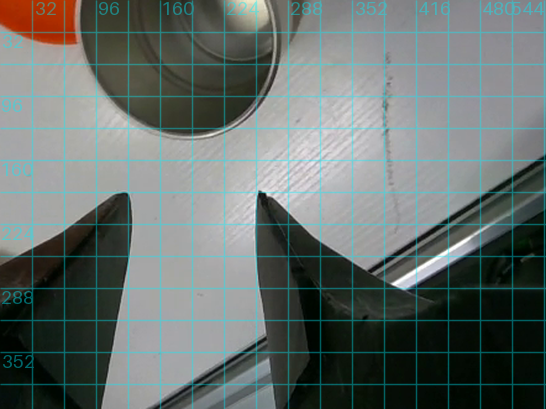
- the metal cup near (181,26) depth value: 9.9 inches
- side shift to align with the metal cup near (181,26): 0.4 inches left
